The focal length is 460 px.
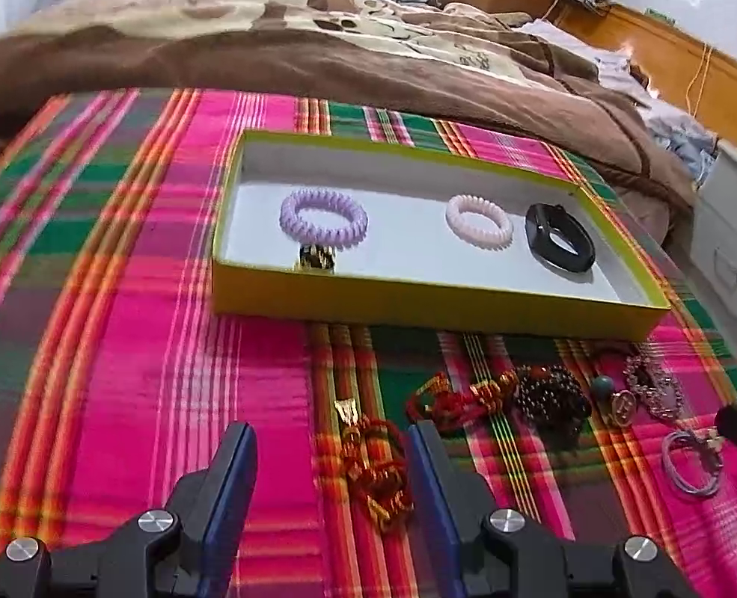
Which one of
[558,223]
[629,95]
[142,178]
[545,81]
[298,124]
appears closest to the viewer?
[142,178]

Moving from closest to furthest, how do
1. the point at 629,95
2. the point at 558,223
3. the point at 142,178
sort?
1. the point at 142,178
2. the point at 558,223
3. the point at 629,95

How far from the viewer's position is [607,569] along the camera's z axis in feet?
0.217

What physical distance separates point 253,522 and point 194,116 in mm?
351

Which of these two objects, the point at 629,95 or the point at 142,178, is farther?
the point at 629,95

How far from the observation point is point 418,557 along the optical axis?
0.495ft

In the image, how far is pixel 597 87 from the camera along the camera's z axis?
1.212m

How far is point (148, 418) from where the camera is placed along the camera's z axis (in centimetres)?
16.6

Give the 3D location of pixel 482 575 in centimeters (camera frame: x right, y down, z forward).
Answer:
(2.1, 4.8, 6.8)

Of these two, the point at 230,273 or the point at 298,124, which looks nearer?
the point at 230,273

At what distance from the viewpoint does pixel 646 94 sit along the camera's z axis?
1307 millimetres

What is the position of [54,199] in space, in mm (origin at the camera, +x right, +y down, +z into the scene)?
(-207, -68, 249)

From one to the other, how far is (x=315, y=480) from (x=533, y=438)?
106 millimetres

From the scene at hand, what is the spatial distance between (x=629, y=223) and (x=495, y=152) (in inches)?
6.23

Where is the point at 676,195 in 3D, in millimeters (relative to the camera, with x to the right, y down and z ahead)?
(740, -251, 901)

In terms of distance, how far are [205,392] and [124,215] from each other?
5.57 inches

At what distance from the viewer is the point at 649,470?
20.1 cm

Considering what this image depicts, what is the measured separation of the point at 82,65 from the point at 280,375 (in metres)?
0.704

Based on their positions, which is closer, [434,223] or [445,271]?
[445,271]

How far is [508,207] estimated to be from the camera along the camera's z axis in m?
0.353

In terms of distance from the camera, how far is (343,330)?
224 millimetres

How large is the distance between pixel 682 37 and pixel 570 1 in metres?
0.726

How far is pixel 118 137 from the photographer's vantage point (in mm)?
322
